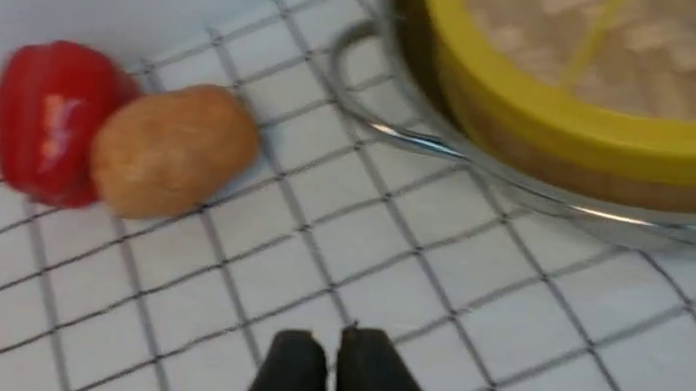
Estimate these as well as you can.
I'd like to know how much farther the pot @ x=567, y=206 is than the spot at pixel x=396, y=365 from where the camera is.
~266mm
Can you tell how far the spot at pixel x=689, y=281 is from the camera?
~400mm
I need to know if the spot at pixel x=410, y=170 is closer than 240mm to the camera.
no
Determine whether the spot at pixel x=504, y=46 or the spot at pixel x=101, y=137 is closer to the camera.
the spot at pixel x=504, y=46
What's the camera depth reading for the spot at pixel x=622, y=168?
~361mm
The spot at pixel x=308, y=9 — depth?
~549mm
